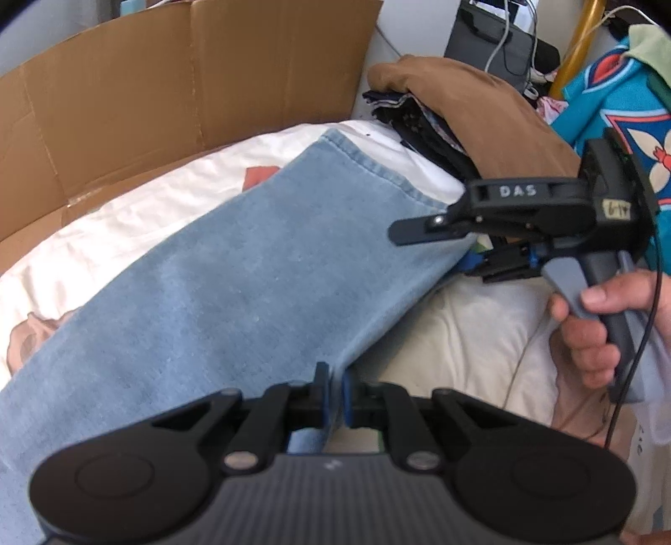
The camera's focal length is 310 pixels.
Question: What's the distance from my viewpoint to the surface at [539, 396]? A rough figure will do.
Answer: 204mm

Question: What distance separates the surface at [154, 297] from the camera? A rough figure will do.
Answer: 199mm

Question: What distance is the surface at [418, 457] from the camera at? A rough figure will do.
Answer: 60mm

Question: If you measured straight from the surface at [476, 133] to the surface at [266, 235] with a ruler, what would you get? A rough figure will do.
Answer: 232mm

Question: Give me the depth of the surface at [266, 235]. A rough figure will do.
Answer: 248mm

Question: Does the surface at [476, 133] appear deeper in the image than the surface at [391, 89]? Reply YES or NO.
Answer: NO

